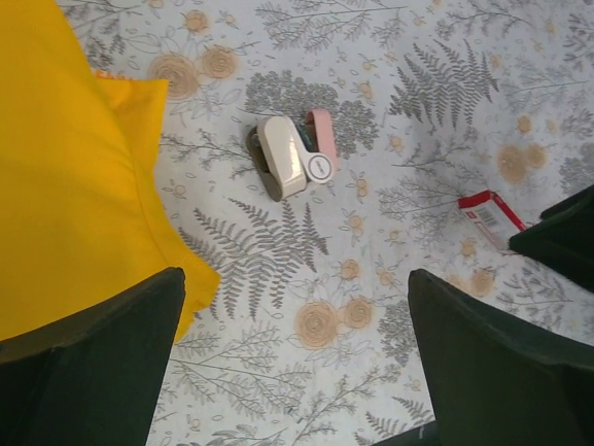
The point at (416,283) is how far from the point at (160,295)? (in centimetres) A rough figure will do. Answer in a sentence. I get 9cm.
is the point at (253,12) further away than 20cm from cam
Reply YES or NO. YES
Quick one: the point at (368,234) nearer the lens than the point at (160,295)? Reply YES or NO. NO
Tell me the distance from the viewpoint to the point at (115,119). (in centimetres) A rough figure will do. Tell me briefly. 25cm from the camera.
Range to the point at (416,283)? (in centimetres) A rough figure will do. Tell me briefly. Estimated at 14cm.
The point at (253,12) to the point at (368,234), how far? (in centimetres) A rough figure will do. Tell me briefly. 23cm
What distance is the point at (322,440) from the camera at? (in centimetres) A rough figure will do. Answer in a sentence. Its depth is about 33cm.
